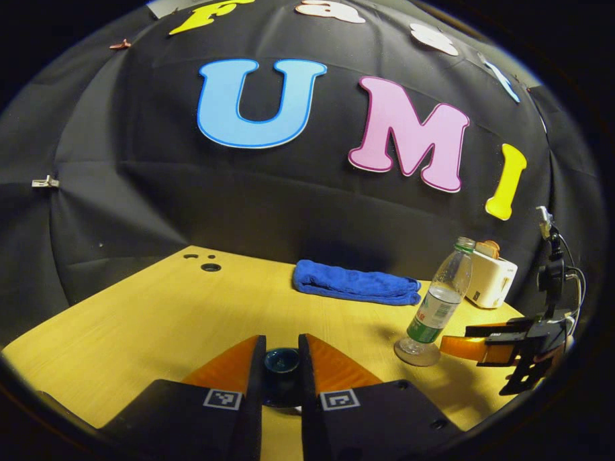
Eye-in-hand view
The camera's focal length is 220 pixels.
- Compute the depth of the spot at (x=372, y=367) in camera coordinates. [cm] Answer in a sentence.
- From the lens, the spot at (x=372, y=367) is about 24.8 centimeters away.
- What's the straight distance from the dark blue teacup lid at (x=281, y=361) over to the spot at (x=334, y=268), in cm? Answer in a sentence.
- The segment joining the dark blue teacup lid at (x=281, y=361) and the spot at (x=334, y=268) has a length of 50.0 centimeters.
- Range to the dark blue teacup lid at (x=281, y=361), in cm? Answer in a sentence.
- The range from the camera to the dark blue teacup lid at (x=281, y=361) is 10.7 centimeters.
